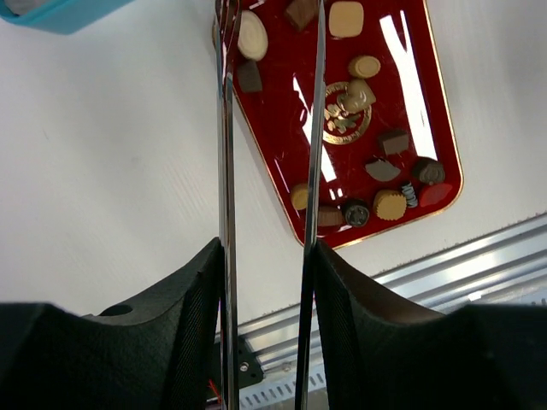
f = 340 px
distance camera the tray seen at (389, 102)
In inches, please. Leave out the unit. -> 11.9
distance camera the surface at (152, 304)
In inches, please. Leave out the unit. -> 3.1
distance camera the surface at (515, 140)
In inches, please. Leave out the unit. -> 12.4
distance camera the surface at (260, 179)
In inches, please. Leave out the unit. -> 13.0
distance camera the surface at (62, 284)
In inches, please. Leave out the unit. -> 14.8
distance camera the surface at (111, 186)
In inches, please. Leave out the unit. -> 13.2
